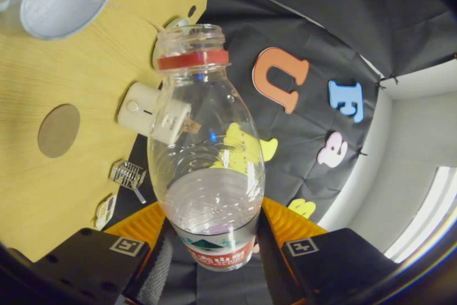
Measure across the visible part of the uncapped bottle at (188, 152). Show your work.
Actual size ≈ 5.7 cm
Edge pixels: (148, 162), (257, 136)
Apparent size = √((257 − 148)² + (162 − 136)²) = 112 px
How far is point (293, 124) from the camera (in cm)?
94.2
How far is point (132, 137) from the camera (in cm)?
69.8
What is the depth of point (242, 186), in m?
0.08
